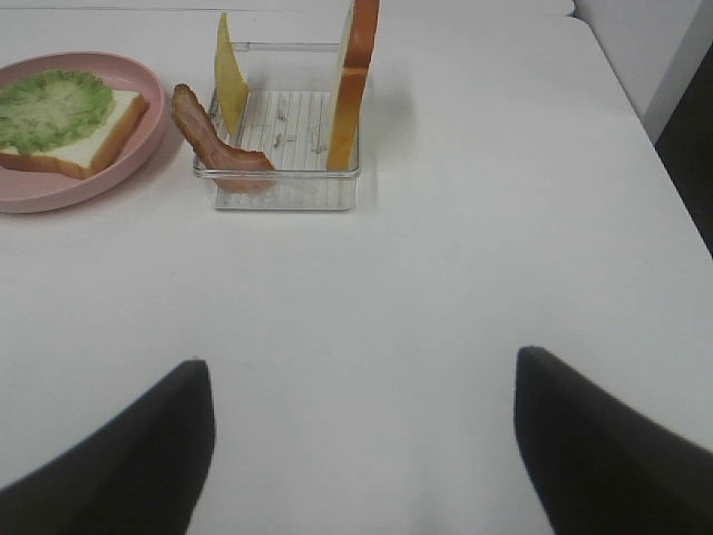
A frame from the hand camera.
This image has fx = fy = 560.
Measured from the camera, pixel (380, 411) is 357 millimeters away.
Pixel (672, 163) sits 578 millimeters from the camera.
Of pixel (508, 106) and pixel (343, 159), the one in front from the camera's view is pixel (343, 159).
Relative to the camera, pixel (93, 171) sits at a depth of 476 millimeters.
Looking through the camera, pixel (295, 307) is about 409 millimeters away.
The estimated depth of pixel (138, 123) from the camera is 534 millimeters.
